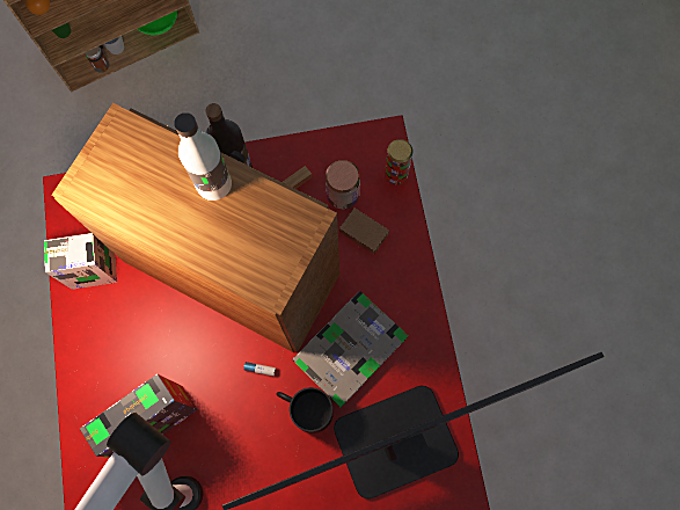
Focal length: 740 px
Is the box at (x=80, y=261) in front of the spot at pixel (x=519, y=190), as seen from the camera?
Yes.

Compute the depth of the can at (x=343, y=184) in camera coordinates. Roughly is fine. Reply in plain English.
The can at (x=343, y=184) sits 155 cm from the camera.

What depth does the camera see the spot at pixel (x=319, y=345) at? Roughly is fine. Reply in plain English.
The spot at pixel (x=319, y=345) has a depth from the camera of 155 cm.

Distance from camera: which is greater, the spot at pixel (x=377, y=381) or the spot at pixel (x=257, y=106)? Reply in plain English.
In this photo, of the spot at pixel (x=377, y=381) and the spot at pixel (x=257, y=106), the more distant one is the spot at pixel (x=257, y=106).

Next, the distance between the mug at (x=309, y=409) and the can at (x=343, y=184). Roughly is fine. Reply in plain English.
The mug at (x=309, y=409) and the can at (x=343, y=184) are 47 cm apart.

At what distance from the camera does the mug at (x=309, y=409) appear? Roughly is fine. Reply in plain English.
In camera coordinates, the mug at (x=309, y=409) has a depth of 153 cm.

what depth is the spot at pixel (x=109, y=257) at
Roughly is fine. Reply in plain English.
Looking through the camera, the spot at pixel (x=109, y=257) is about 158 cm away.

